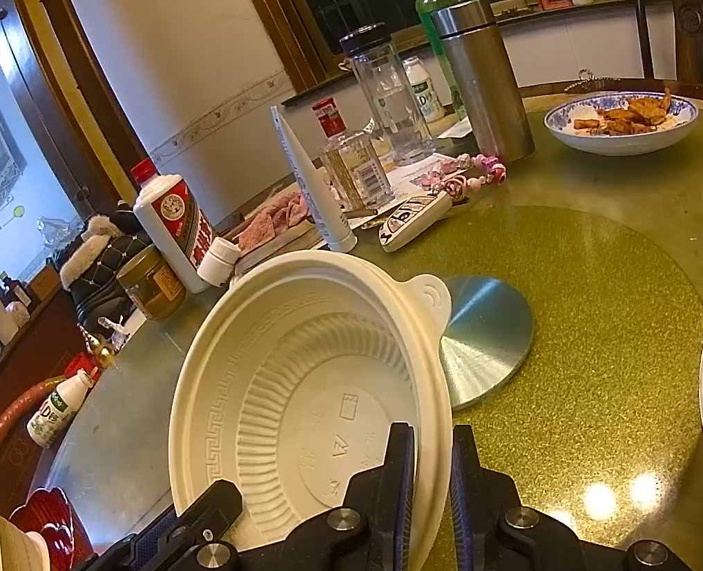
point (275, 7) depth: 138.6 centimeters.
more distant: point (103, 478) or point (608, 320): Point (103, 478).
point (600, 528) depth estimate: 13.2 centimeters.
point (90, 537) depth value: 29.8 centimeters.
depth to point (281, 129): 36.2 centimeters.
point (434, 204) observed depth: 38.3 centimeters.
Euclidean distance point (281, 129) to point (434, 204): 15.6 centimeters.
